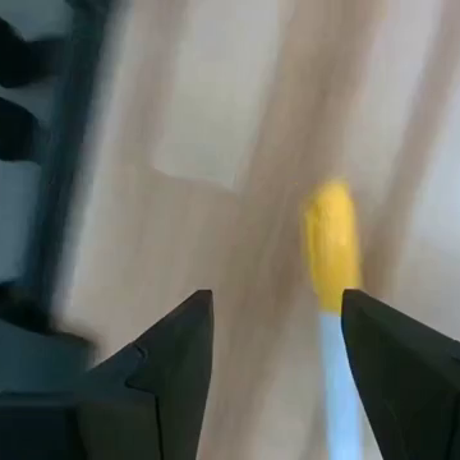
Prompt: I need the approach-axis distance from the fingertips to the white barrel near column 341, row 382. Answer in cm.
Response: 0.9

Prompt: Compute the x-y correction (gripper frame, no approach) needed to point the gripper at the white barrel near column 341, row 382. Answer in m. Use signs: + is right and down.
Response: (0.022, 0.034)

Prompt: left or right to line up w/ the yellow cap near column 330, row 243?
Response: right

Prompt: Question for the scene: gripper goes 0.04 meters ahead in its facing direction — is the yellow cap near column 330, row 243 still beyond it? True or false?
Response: false

